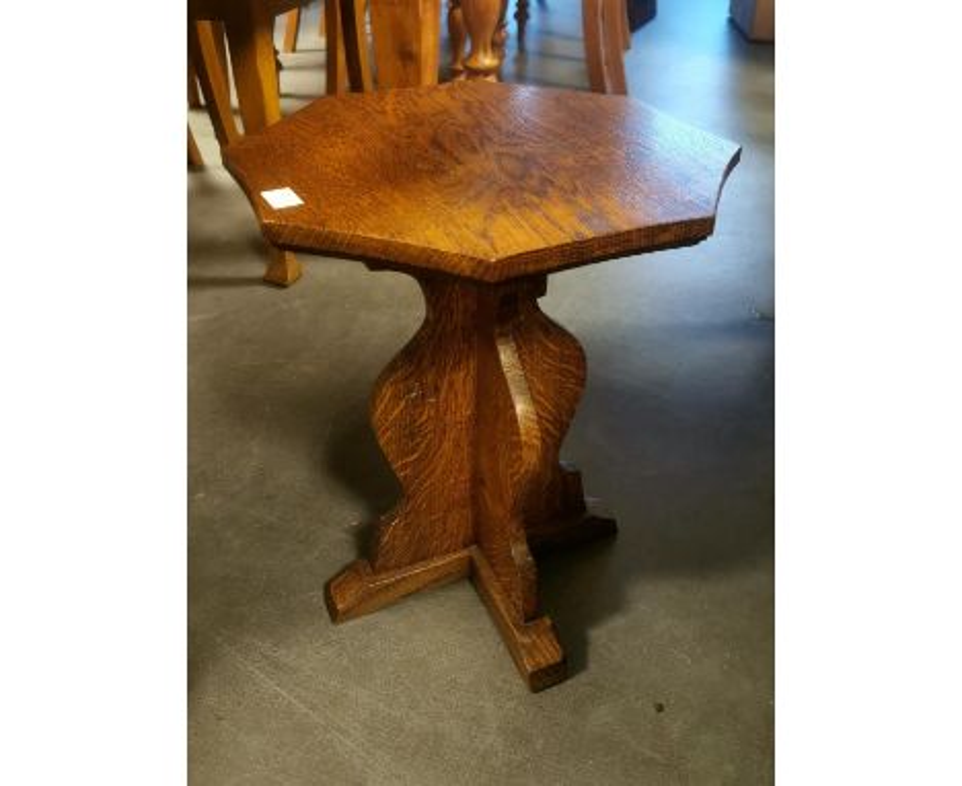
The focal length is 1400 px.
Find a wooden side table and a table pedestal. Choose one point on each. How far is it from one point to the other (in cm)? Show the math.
Wooden side table: at (482, 299), depth ≈ 137.9 cm
Table pedestal: at (479, 463), depth ≈ 149.8 cm
Offset in the image plane ≈ 16.8 cm
Depth offset = 149.8 - 137.9 = 11.9 cm
Total distance = sqrt(offset in the image plane^2 + depth offset^2) = sqrt(16.8^2 + 11.9^2) = 20.6 cm
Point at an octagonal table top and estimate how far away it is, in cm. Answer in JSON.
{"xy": [484, 180], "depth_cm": 131.6}
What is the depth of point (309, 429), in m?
1.85
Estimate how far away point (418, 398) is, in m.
1.44
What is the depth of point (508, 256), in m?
1.19
